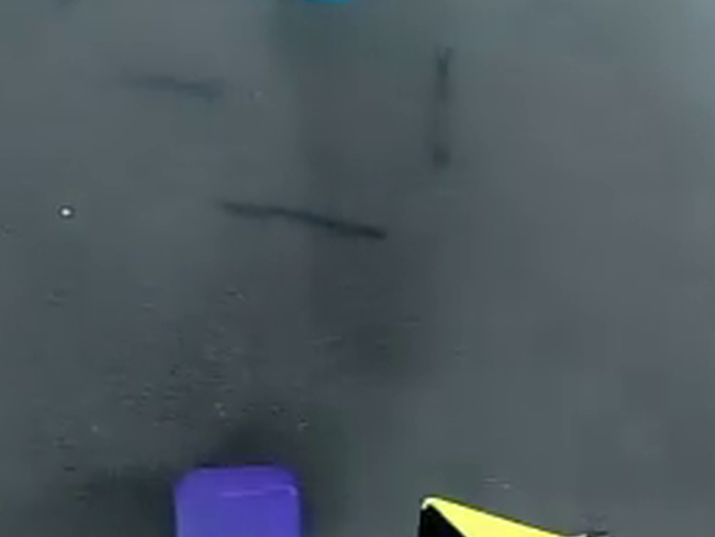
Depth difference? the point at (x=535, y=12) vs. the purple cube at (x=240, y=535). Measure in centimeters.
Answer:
Along the viewing axis, the point at (x=535, y=12) lies beyond the purple cube at (x=240, y=535) by 7.6 centimetres.
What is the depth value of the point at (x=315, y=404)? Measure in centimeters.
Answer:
Seen from the camera, the point at (x=315, y=404) lies at a depth of 16.5 centimetres.
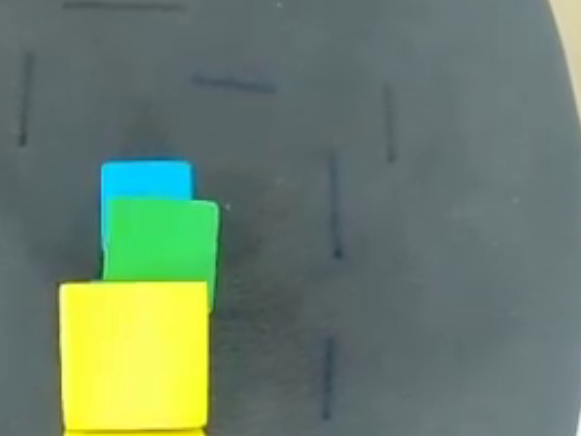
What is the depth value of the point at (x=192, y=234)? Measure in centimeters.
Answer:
Seen from the camera, the point at (x=192, y=234) lies at a depth of 12.1 centimetres.
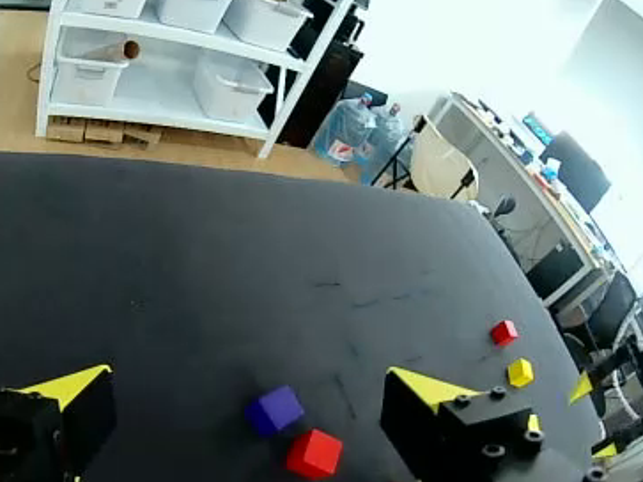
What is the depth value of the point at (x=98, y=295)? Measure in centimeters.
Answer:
Seen from the camera, the point at (x=98, y=295) lies at a depth of 26.4 centimetres.
